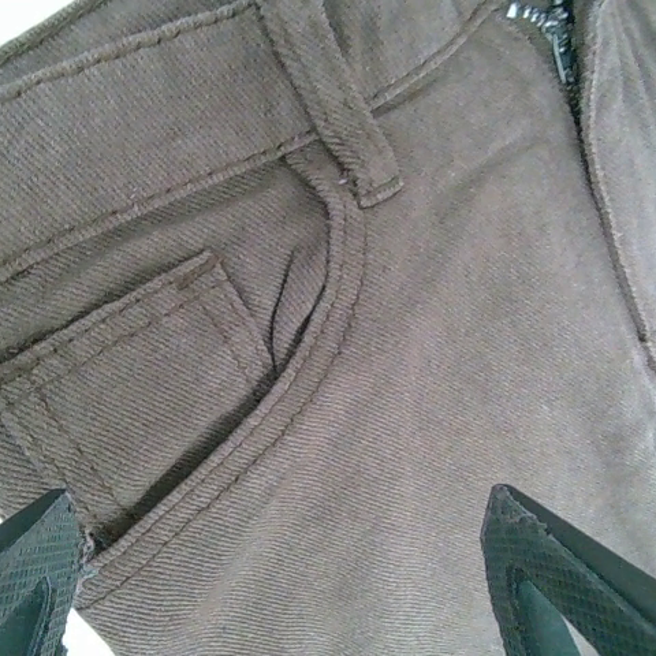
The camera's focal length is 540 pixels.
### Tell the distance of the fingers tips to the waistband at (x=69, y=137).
about 8.6 cm

